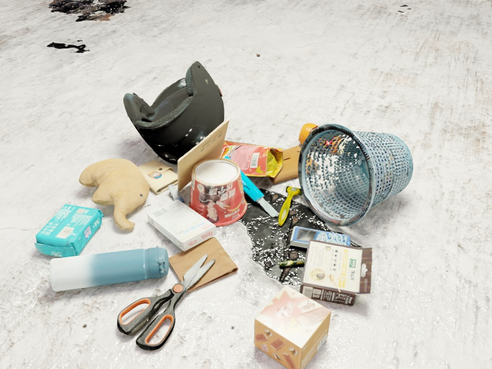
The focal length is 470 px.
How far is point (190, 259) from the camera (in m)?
0.944
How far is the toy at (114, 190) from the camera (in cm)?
110.2
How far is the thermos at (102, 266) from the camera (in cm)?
91.5
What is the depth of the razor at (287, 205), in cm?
109.9
